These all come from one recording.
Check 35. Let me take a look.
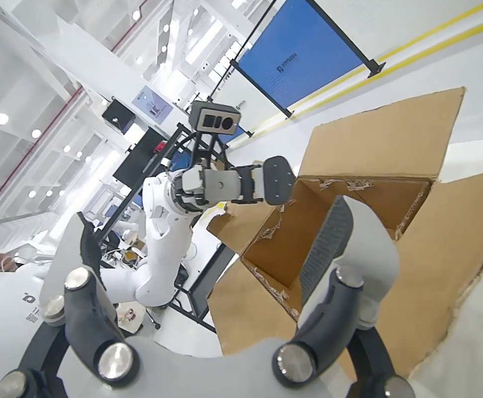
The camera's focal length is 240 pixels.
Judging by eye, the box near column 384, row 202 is 43 cm from the camera.
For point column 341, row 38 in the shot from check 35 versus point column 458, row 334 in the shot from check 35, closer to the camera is point column 458, row 334 in the shot from check 35.
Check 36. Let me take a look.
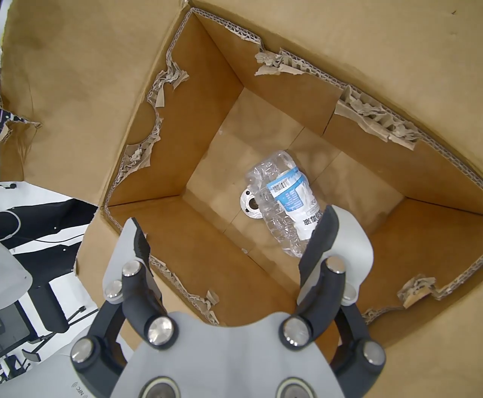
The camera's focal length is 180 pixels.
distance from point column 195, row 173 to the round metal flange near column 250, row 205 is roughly 12 cm
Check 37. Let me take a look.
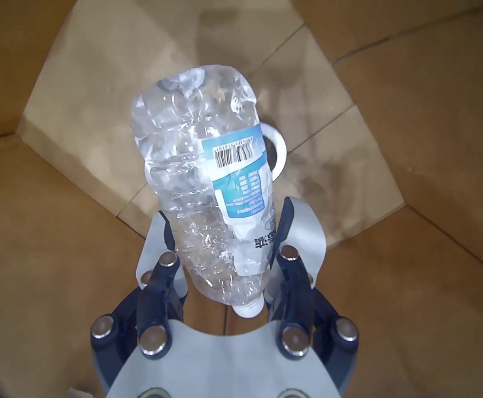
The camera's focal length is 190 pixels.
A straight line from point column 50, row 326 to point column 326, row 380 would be 16 cm long.
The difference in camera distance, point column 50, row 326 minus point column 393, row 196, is -7 cm.
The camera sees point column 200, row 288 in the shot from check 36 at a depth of 22 cm.
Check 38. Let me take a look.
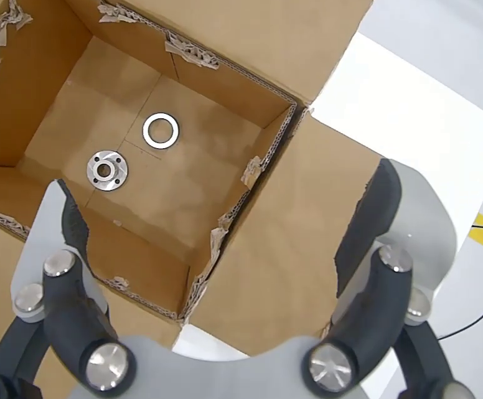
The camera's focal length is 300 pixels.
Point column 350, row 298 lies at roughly 8 cm from the camera.
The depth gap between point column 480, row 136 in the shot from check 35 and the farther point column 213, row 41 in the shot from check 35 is 497 cm.
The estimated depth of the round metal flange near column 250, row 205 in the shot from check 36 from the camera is 31 cm.
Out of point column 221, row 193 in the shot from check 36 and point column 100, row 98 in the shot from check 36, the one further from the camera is point column 221, row 193 in the shot from check 36.
